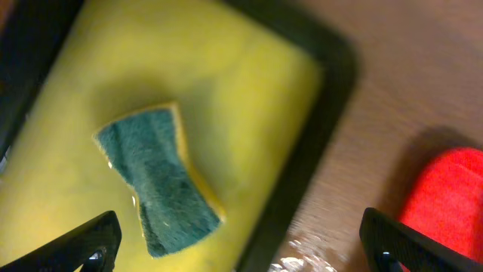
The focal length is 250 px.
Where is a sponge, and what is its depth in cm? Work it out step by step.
Location: (141, 142)
Opposite edges: (132, 114), (190, 244)
Apparent size = √((190 - 132)² + (244 - 114)²) = 142 px
Physical size ≈ 9.0 cm
Depth = focal length · physical size / apparent size = 250 · 9.0 / 142 = 15.8 cm
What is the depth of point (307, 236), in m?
0.209
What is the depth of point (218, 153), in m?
0.184
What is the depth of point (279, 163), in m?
0.194
